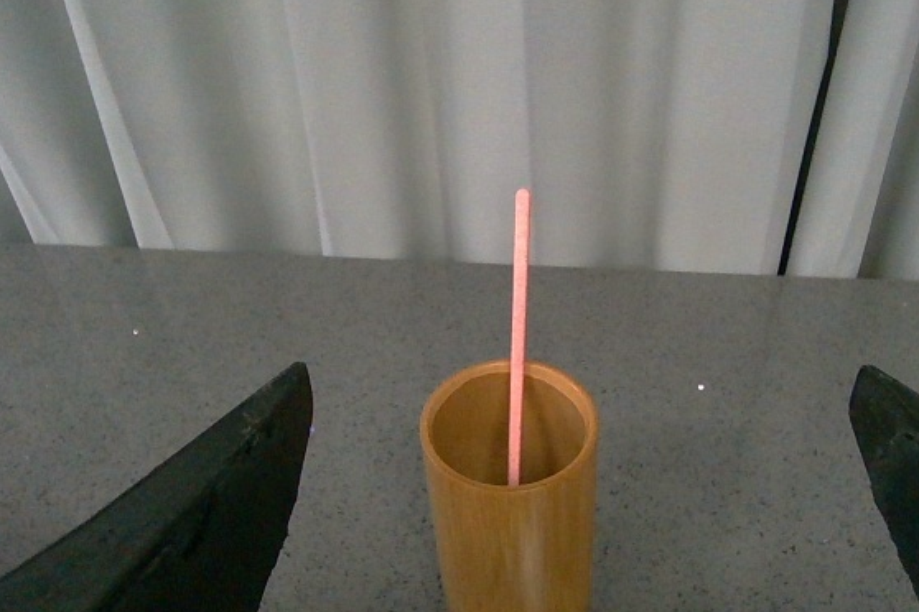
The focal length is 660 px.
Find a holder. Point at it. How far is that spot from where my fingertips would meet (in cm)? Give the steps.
Where the fingertips would meet: pixel (566, 382), depth ≈ 10.0 cm
Holder: pixel (511, 507), depth ≈ 26.8 cm
Ahead = object depth − fingertip depth = 26.8 − 10.0 = 16.8 cm
Right of the fingertips ≈ -0.9 cm
Down from the fingertips ≈ 8.9 cm
Straight-line distance = √(ahead² + right² + down²) = √(16.8² + (-0.9)² + 8.9²) = 19.0 cm
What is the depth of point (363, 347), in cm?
54.9
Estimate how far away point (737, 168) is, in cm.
58.7
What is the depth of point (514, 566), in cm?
28.6
